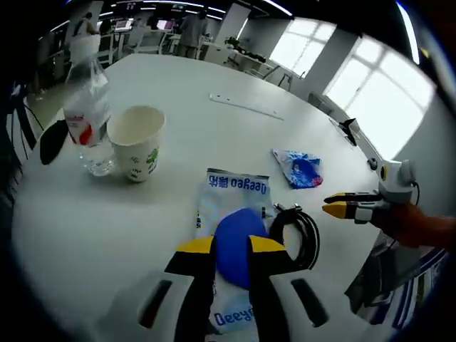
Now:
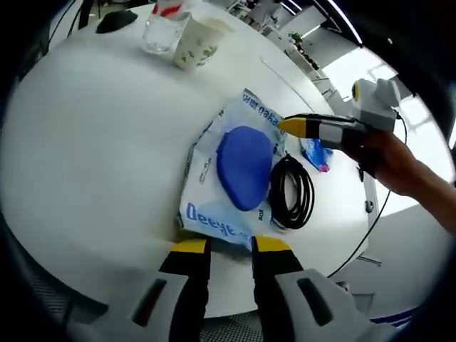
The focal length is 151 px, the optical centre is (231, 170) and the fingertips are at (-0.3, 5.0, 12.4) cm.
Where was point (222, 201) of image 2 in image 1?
[237, 294]
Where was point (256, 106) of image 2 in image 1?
[227, 182]
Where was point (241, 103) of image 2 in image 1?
[211, 191]
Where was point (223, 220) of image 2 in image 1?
[244, 307]
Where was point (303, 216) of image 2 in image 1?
[313, 253]
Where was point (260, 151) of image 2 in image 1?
[250, 228]
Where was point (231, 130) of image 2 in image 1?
[216, 230]
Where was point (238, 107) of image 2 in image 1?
[211, 198]
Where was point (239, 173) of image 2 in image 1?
[240, 266]
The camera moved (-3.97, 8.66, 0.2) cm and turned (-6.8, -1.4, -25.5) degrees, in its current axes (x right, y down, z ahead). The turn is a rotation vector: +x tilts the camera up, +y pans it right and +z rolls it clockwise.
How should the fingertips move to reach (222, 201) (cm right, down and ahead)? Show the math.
Match in image 1: (237, 294)
Lens distortion: too large to triangulate
Depth by eye: about 14.3 cm
Right of the camera = (x - centre x) * depth / focal length = (222 - 231) * 14.3 / 151 = -0.9 cm
Down from the camera = (y - centre y) * depth / focal length = (201 - 170) * 14.3 / 151 = 2.9 cm
From the fingertips = (right, down, depth) - fingertips = (-0.9, 2.9, 14.3) - (-0.3, 5.0, 12.4) = (-0.6, -2.1, 1.9) cm
Would closing now pinch that exact spot? no
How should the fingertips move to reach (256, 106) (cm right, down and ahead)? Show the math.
Match in image 1: (227, 182)
Lens distortion: too large to triangulate
Depth by eye: about 21.5 cm
Right of the camera: about 3.9 cm
Down from the camera: about -9.9 cm
From the fingertips = (right, down, depth) - fingertips = (3.9, -9.9, 21.5) - (-0.3, 5.0, 12.4) = (4.2, -14.9, 9.1) cm
Would closing now pinch that exact spot? no
